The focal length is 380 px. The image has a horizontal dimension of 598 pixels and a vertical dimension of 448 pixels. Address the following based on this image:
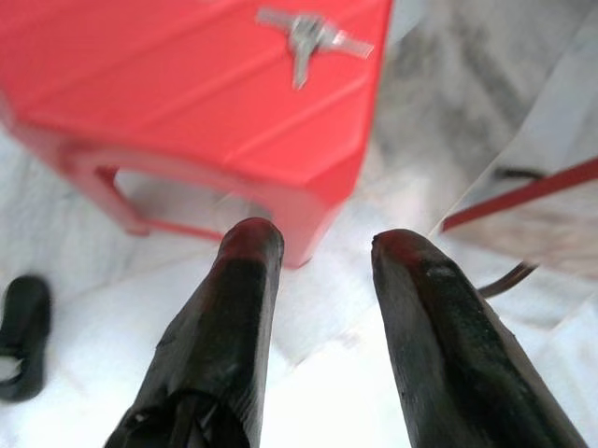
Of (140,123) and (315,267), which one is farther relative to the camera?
(315,267)

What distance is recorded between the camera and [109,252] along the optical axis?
0.657 meters

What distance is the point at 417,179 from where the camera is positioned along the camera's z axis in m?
0.792

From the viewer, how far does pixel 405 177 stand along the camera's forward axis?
787mm

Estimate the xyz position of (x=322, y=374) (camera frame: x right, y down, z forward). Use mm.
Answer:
(47, 289, 693)

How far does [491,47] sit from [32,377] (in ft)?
3.667

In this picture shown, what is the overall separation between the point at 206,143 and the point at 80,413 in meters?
0.598

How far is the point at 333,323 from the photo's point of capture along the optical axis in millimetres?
707

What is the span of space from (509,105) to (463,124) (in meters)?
0.129

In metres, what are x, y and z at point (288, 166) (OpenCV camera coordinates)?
(-0.006, -0.036, 0.269)

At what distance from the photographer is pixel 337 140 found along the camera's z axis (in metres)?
0.278

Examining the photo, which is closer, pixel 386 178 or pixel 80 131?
pixel 80 131

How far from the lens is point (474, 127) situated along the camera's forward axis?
84.3 centimetres

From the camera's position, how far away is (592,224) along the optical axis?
0.378 meters

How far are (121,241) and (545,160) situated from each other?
3.016ft

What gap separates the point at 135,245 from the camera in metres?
0.666

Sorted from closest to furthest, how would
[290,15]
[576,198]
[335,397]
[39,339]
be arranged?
[290,15] → [576,198] → [39,339] → [335,397]

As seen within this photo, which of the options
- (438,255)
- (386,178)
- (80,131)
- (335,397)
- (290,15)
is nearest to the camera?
(438,255)

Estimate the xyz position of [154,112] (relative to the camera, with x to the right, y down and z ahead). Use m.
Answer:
(-0.097, -0.072, 0.258)

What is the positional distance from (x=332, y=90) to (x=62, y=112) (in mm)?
186

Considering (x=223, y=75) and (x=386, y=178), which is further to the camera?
(x=386, y=178)

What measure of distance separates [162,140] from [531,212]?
35.2 centimetres

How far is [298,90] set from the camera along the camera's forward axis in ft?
0.905
